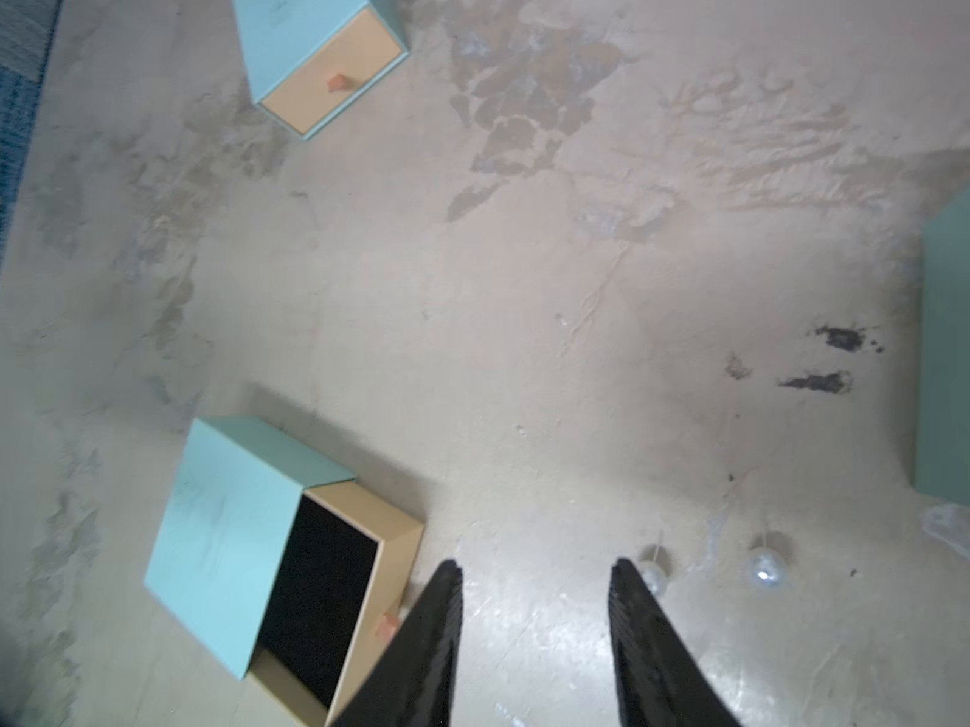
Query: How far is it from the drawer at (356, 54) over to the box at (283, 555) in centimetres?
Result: 26.6 centimetres
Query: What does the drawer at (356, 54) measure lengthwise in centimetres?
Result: 8.7 centimetres
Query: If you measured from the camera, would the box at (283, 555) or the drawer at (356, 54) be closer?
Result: the box
